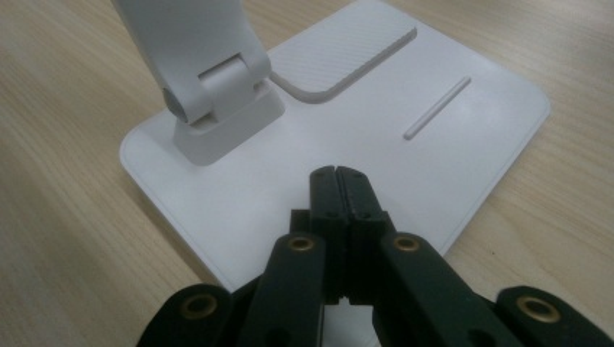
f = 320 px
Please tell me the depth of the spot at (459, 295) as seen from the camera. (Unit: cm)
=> 5.3 cm
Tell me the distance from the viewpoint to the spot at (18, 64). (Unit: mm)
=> 179 mm
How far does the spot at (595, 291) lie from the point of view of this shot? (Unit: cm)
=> 11.5 cm
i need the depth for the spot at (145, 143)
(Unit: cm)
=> 12.9 cm
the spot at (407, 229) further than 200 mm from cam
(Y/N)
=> N
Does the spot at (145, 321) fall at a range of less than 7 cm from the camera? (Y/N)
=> N
